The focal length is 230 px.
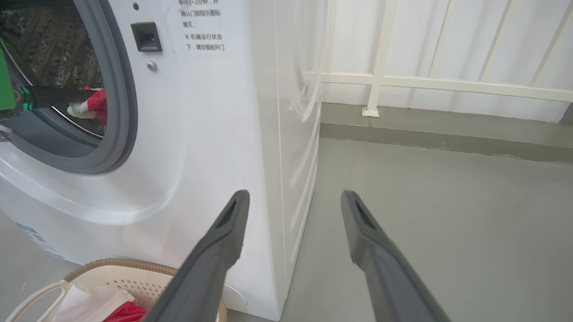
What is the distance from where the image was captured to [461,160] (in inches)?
35.08

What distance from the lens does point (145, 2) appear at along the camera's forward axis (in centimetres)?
17.9

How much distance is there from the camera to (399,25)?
982 mm

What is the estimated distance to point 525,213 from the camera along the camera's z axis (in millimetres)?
643

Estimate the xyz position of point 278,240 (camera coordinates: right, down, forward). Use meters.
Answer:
(-0.011, 0.107, 0.303)

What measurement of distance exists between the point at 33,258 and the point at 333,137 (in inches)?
42.04

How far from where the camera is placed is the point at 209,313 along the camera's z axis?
6.1 cm

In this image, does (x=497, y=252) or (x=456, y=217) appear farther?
(x=456, y=217)

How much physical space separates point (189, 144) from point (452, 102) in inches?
49.92

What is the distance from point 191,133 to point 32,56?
0.495 meters

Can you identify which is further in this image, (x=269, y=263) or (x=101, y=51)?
(x=269, y=263)

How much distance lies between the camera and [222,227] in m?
0.081

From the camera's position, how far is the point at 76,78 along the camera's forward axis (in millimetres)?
532

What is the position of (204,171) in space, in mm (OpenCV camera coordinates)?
(-83, 11, 233)

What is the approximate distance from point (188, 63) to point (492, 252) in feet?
2.468

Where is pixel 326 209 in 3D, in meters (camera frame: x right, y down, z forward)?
(0.118, 0.145, 0.678)

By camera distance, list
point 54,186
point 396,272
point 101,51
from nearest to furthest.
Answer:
point 396,272 → point 101,51 → point 54,186

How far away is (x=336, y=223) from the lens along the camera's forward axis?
0.632m

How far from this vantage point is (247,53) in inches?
6.43

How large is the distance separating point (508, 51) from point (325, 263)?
3.632ft

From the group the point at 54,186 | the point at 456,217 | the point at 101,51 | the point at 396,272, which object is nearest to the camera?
the point at 396,272

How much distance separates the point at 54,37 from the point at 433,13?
3.975ft

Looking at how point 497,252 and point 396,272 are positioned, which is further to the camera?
point 497,252
